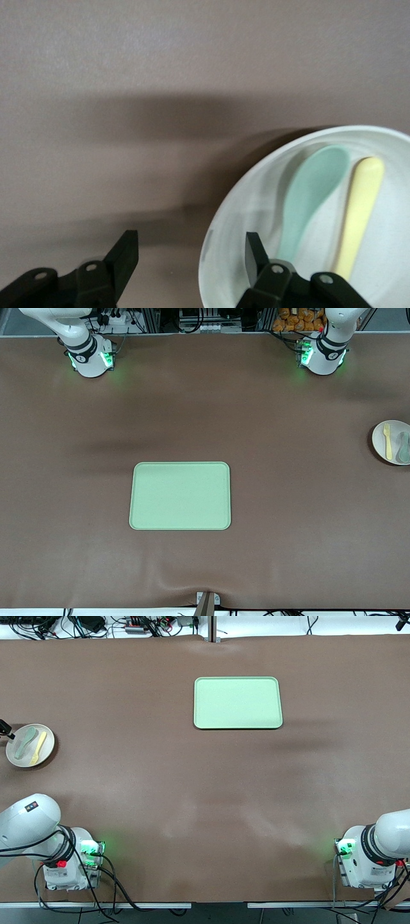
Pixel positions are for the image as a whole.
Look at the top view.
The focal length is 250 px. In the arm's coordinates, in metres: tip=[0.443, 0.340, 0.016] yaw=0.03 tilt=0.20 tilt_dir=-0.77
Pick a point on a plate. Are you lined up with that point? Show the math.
Plate: at (257, 205)
Where the gripper would land: (189, 233)
Gap right in the picture ≈ 0.052 m
Gap up in the picture ≈ 0.018 m
Picture right, in the arm's axes = (cos(yaw), sin(yaw)) = (cos(0.03), sin(0.03)) = (1.000, 0.030)
Picture up, in the arm's axes = (-sin(yaw), cos(yaw)) = (-0.030, 1.000)
Move = gap right × picture right + gap up × picture up = 0.052 × (1.000, 0.030) + 0.018 × (-0.030, 1.000) = (0.051, 0.020) m
Goal = tip + move = (0.443, 0.340) + (0.051, 0.020) = (0.494, 0.360) m
Length of the move = √(0.051² + 0.020²) = 0.055 m
Lined up (within 0.02 m)? 0.055 ≥ 0.02, so no
